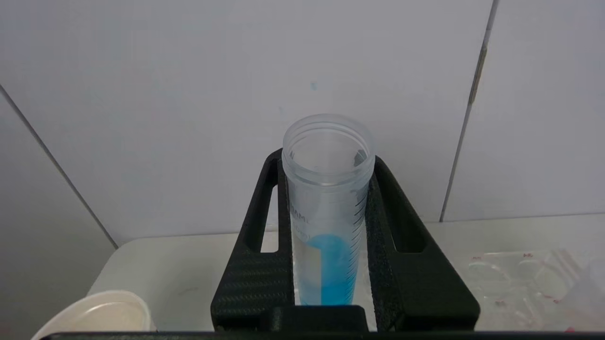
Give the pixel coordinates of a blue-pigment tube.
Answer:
(329, 212)

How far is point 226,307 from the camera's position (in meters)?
0.07

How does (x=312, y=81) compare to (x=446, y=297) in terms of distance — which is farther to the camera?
(x=312, y=81)

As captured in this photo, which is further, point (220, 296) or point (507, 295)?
point (507, 295)

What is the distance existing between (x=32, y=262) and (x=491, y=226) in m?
0.63

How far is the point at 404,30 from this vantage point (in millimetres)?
231

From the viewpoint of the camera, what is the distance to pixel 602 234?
332mm

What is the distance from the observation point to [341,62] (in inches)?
9.72

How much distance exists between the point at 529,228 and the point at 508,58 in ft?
0.69

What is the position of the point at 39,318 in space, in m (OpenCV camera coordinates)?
(-0.482, 0.279, 0.562)

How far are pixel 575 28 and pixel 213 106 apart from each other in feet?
0.97

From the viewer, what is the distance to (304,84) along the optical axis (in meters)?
0.26

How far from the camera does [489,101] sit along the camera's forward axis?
26.6 centimetres

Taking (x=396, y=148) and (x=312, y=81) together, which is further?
(x=396, y=148)

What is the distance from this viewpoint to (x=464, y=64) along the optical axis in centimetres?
24.6

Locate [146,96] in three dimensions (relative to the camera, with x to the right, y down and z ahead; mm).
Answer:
(-137, -64, 272)

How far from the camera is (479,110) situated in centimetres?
27.2

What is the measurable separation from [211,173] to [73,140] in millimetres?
141
